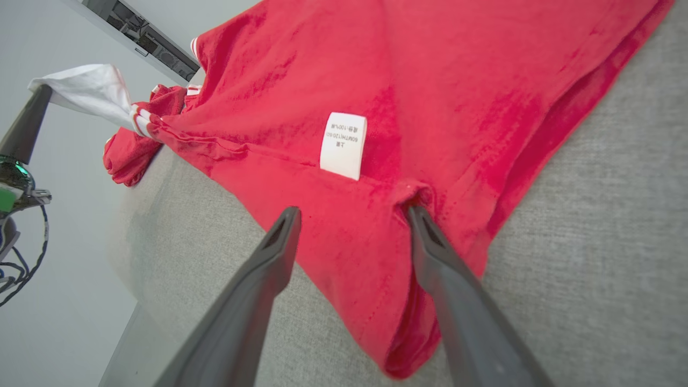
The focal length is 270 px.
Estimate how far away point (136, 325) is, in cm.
92.2
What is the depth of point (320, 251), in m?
0.146
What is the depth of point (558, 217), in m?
0.094
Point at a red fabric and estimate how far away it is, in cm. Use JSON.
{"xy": [130, 152], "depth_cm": 41.2}
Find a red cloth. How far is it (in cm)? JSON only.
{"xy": [474, 78], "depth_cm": 12.9}
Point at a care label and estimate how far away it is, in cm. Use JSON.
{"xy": [345, 129], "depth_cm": 14.1}
